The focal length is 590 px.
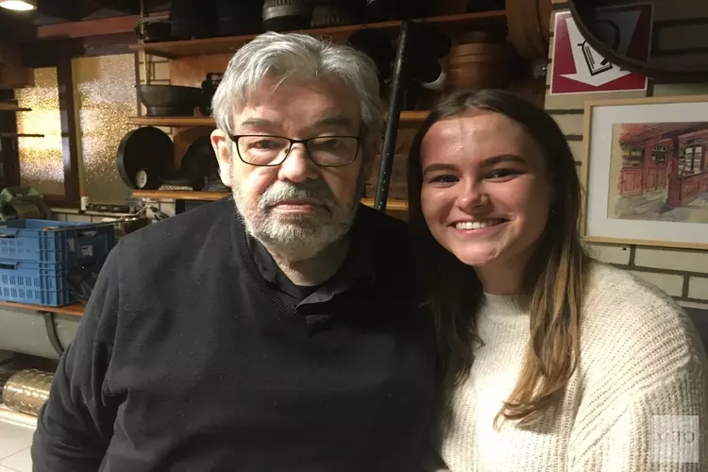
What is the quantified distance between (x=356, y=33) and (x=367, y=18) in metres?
0.08

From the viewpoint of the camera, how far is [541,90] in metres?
2.40

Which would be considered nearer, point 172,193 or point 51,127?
point 172,193

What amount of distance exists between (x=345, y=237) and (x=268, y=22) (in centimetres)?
155

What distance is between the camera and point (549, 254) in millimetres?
1131

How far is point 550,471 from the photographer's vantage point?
1006mm

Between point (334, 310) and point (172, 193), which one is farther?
point (172, 193)

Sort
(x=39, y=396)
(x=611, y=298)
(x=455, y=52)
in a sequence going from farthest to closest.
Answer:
(x=39, y=396)
(x=455, y=52)
(x=611, y=298)

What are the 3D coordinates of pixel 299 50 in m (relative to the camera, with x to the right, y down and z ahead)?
(-0.10, -0.36, 1.13)

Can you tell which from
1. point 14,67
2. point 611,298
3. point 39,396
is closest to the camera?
point 611,298

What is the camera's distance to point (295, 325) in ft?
3.67

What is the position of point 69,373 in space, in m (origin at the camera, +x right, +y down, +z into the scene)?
(-0.62, 0.30, 1.27)

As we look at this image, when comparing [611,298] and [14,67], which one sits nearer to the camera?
[611,298]

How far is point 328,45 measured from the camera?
1180 millimetres

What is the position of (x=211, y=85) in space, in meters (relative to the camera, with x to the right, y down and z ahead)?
(-0.68, -0.72, 2.81)

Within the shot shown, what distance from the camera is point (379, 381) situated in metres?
1.11

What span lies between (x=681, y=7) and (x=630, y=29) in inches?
5.4

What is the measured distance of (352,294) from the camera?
3.85ft

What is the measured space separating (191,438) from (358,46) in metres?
1.78

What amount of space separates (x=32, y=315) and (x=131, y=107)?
123 centimetres

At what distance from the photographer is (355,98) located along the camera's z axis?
1177 millimetres

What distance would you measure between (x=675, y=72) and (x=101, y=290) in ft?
5.08

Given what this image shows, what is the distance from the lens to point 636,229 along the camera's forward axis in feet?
5.74
